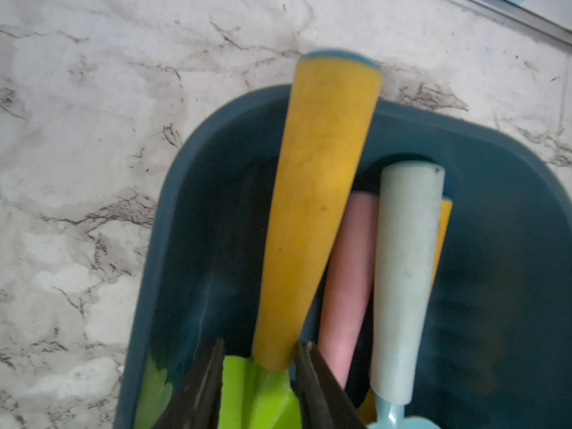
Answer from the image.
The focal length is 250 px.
Seen from the camera, the storage box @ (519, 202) lies at a depth of 11 centimeters.
Seen from the camera, the light-blue shovel lies at a depth of 11 centimeters.
Measured against the claw, the storage box lies right.
The side-to-side move that centers the gripper on the light-blue shovel is 7 centimeters to the right.
In the camera picture, the vertical way to aim at the light-blue shovel is up.
